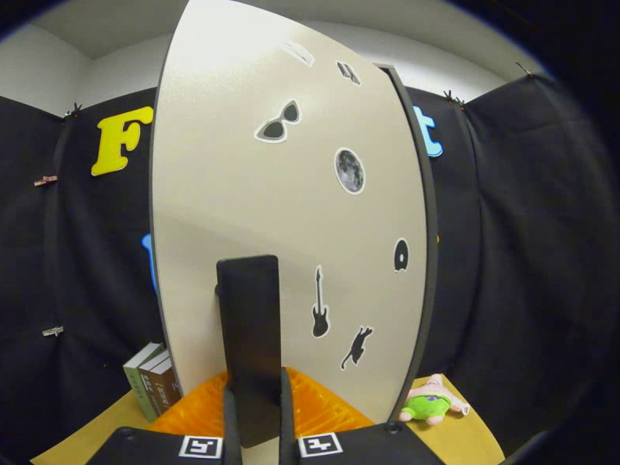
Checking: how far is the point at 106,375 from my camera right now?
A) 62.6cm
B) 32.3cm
A
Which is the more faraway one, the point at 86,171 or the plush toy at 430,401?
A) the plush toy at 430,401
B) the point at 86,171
B
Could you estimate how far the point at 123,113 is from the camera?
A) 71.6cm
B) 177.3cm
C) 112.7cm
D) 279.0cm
A
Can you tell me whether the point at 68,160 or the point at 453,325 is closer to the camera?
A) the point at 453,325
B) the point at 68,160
B
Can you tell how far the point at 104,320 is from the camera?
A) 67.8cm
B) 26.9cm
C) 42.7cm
A
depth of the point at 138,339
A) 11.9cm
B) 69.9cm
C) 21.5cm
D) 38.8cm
B
